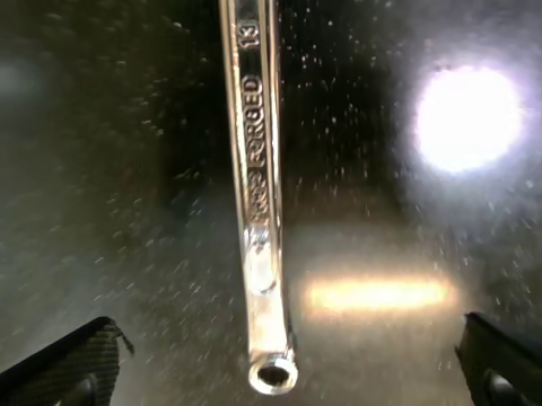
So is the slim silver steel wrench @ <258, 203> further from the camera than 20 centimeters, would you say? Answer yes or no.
no
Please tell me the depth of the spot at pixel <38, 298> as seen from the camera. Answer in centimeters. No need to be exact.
13 centimeters, roughly.
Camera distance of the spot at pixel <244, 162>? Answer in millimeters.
Around 100 millimeters.
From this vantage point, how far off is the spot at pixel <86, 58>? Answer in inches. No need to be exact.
Roughly 4 inches.
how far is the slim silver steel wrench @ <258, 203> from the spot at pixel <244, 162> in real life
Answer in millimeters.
I'd say 13 millimeters.
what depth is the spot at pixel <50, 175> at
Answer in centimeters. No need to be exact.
Depth: 11 centimeters.
